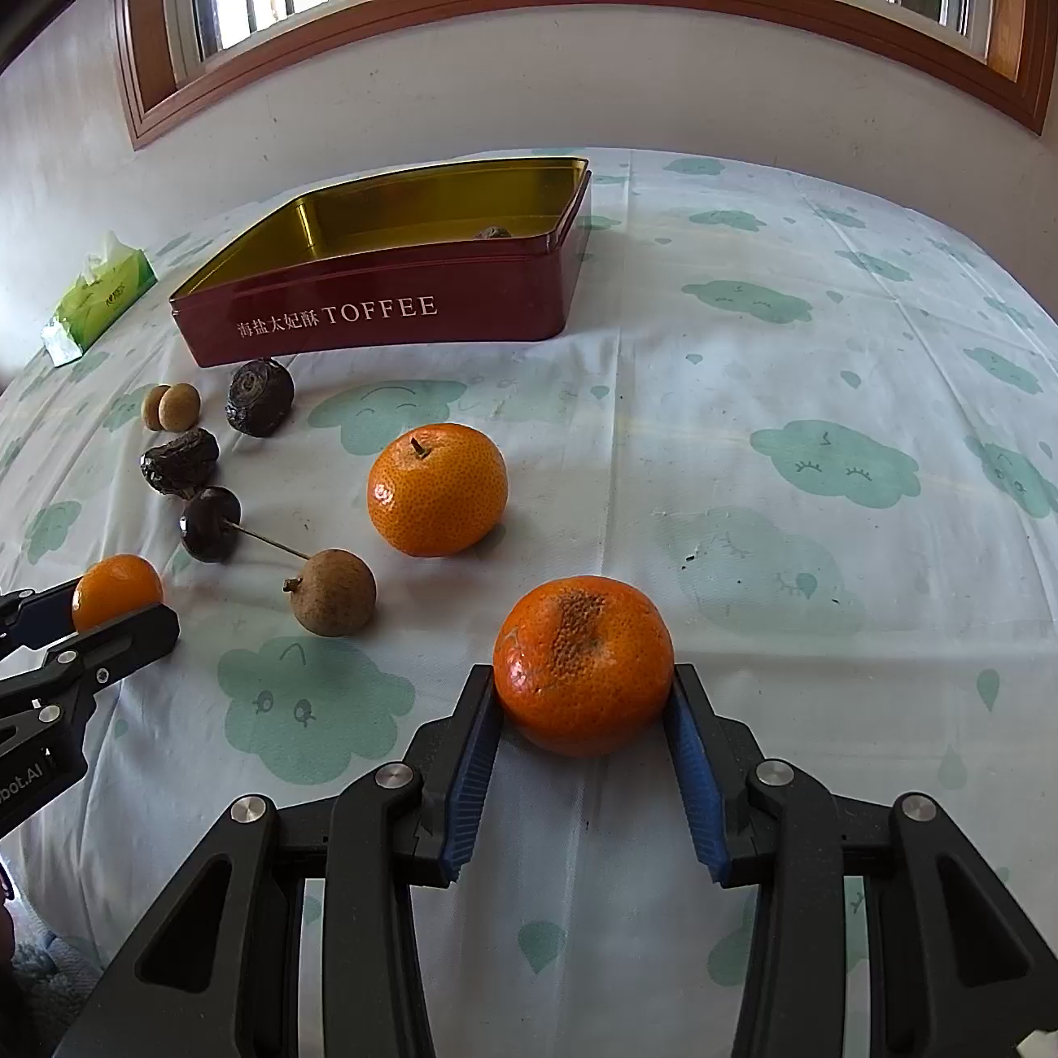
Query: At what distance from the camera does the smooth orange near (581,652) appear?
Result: 10.2 cm.
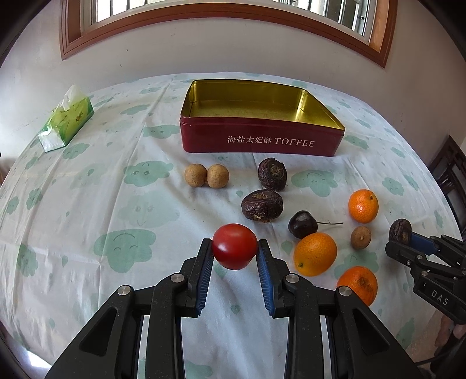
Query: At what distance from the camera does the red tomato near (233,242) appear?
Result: 10.8 cm.
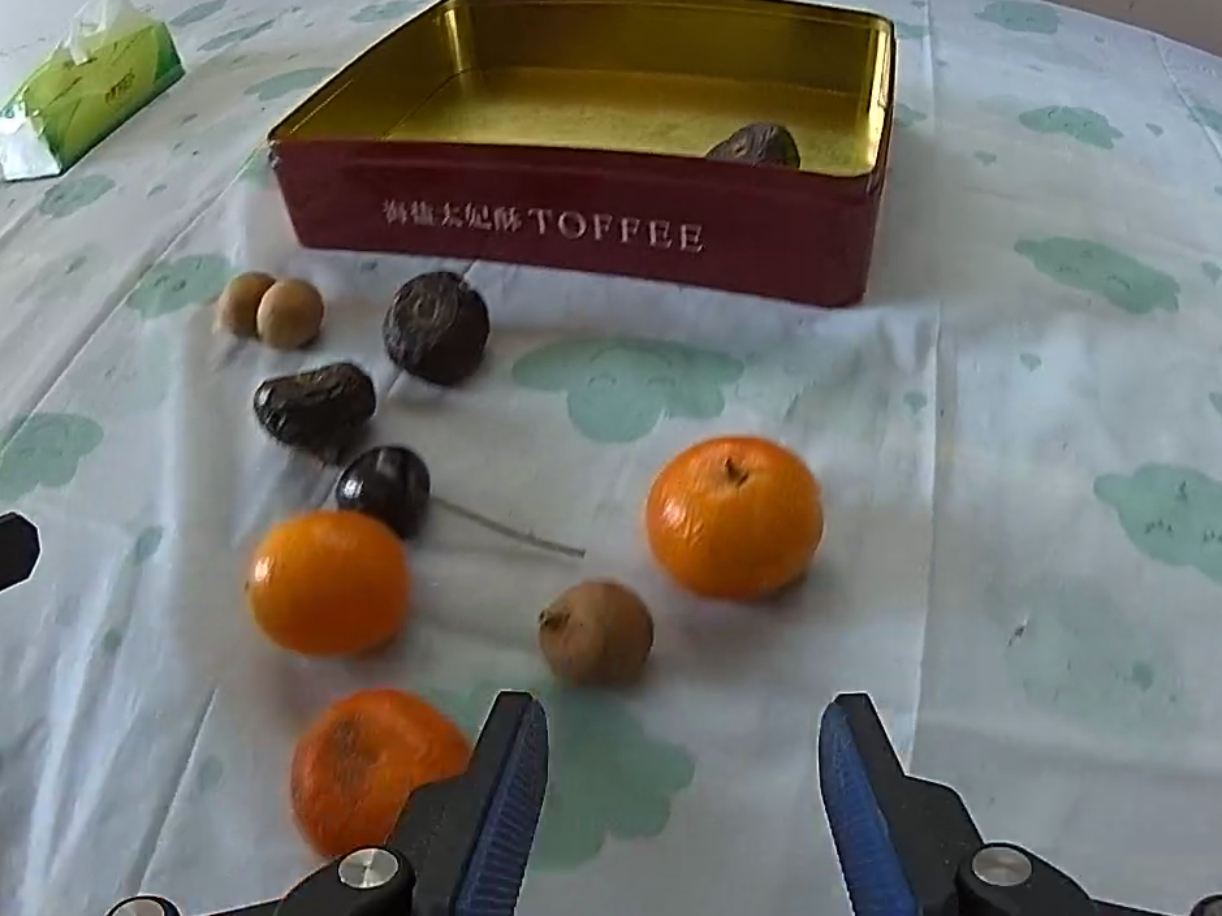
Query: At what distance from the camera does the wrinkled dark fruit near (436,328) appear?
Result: 23.5 cm.
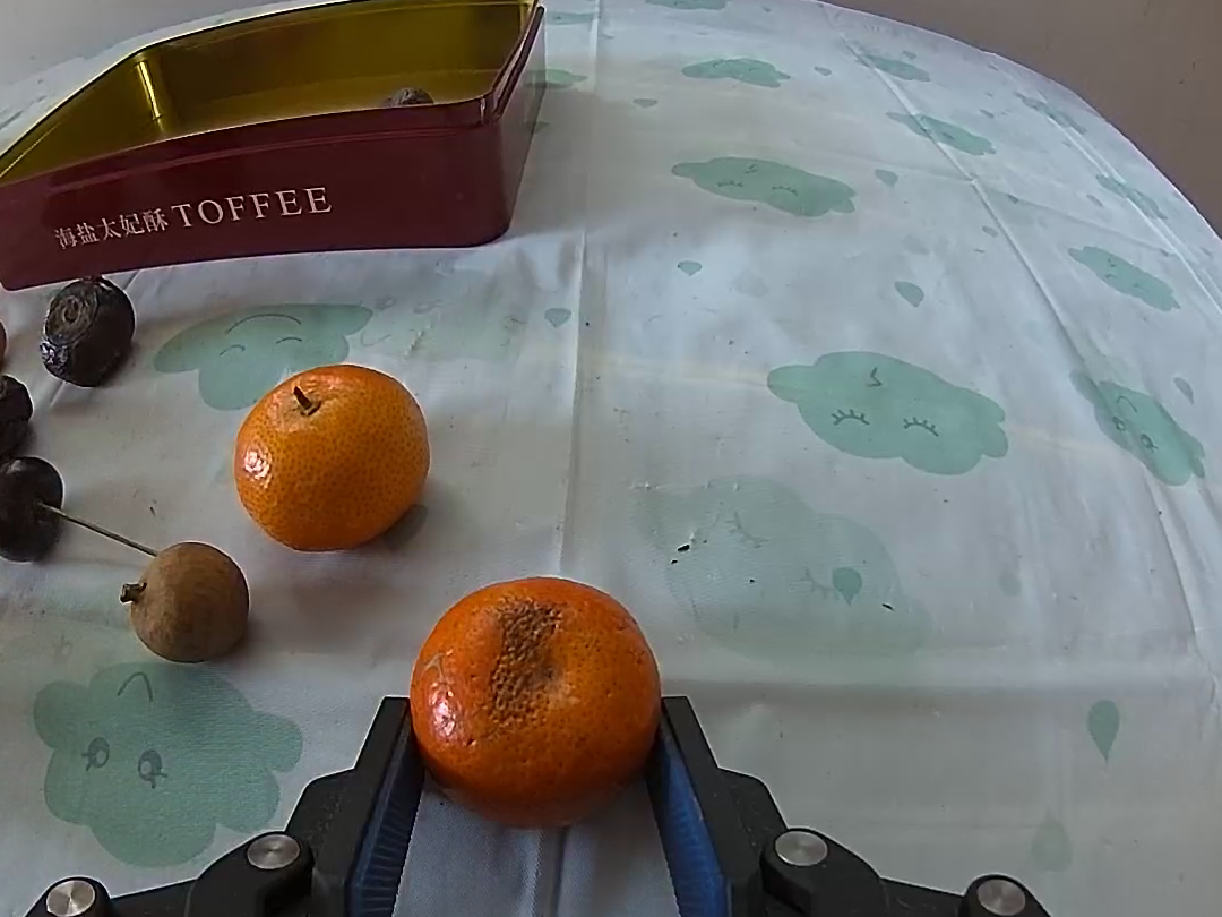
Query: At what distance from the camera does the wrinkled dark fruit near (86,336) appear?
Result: 17.7 cm.
